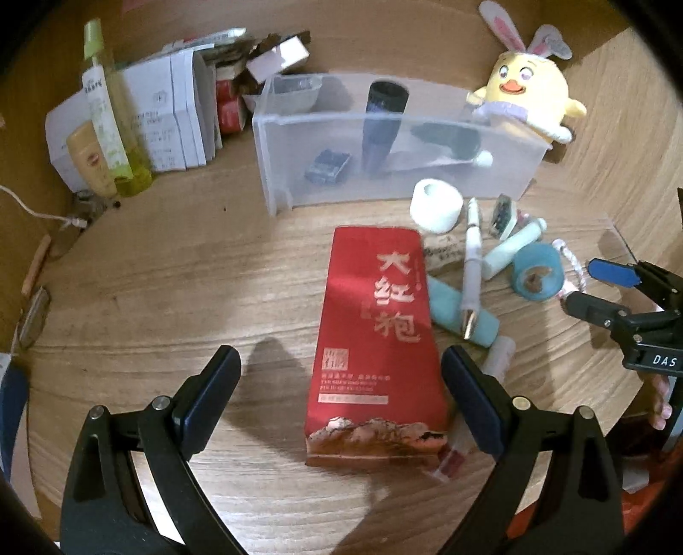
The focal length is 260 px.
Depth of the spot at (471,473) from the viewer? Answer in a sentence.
Along the camera's viewing axis, the spot at (471,473) is 87 millimetres out.
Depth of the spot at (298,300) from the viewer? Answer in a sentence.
Along the camera's viewing axis, the spot at (298,300) is 146 millimetres out.
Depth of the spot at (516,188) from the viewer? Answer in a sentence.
Along the camera's viewing axis, the spot at (516,188) is 209 millimetres out.
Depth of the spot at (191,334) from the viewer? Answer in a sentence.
Along the camera's viewing axis, the spot at (191,334) is 129 millimetres out.
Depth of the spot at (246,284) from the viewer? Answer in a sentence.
Along the camera's viewing axis, the spot at (246,284) is 150 millimetres out.
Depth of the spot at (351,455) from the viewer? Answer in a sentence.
Along the camera's viewing axis, the spot at (351,455) is 82 millimetres out.
